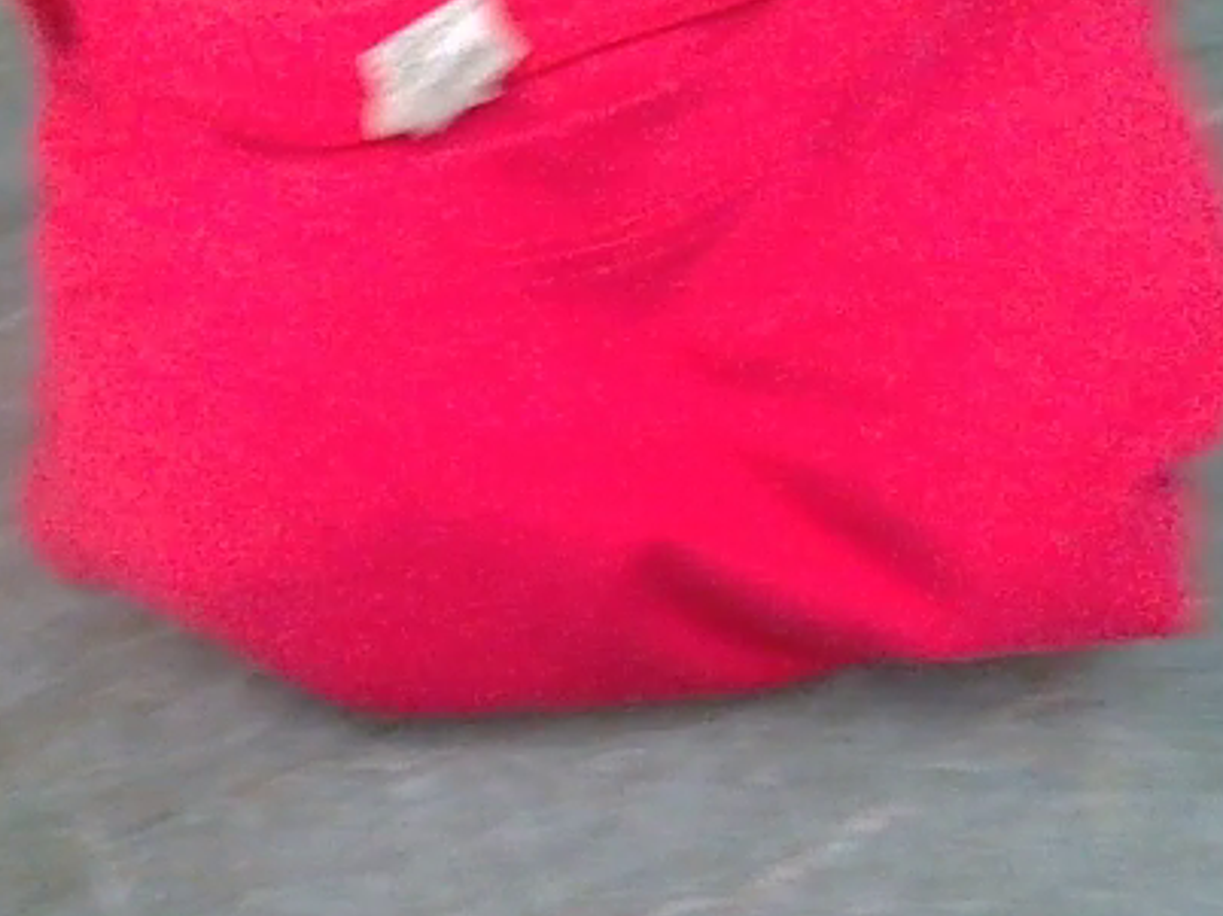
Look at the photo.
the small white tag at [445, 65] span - 31 millimetres
